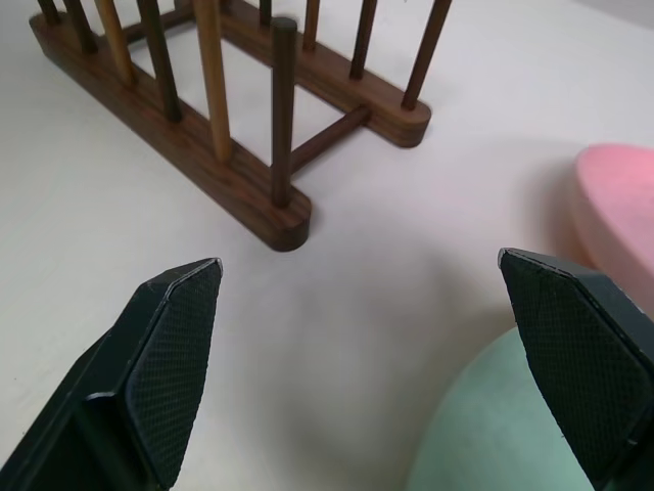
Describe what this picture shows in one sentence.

A gripper's two dark jaws are held above a white surface with a wooden rack of upright pegs, a pale green rounded object and a pink dish-like object.

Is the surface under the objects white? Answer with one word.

Yes

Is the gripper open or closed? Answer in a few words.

It is open.

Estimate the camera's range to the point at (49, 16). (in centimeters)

Roughly 23.2 cm.

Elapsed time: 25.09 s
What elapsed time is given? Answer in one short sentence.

The elapsed time is 25.09 s.

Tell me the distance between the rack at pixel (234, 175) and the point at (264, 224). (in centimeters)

Roughly 3.0 cm.

